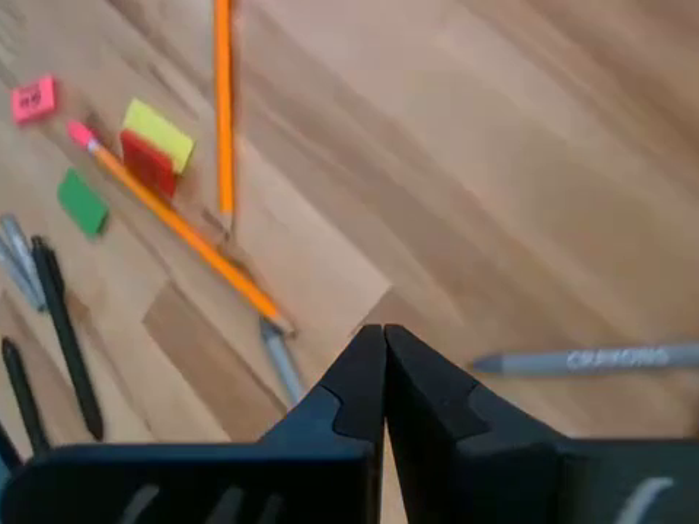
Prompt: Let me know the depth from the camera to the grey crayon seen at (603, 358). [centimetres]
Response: Looks like 17.3 centimetres.

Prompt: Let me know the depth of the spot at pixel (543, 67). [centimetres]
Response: Looks like 17.6 centimetres.

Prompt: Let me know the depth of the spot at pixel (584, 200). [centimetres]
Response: Looks like 17.4 centimetres.

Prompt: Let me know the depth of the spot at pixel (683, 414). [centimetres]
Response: Looks like 16.7 centimetres.

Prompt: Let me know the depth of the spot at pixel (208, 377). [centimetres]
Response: Looks like 25.8 centimetres.

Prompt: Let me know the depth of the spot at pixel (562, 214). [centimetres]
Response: Looks like 17.8 centimetres.

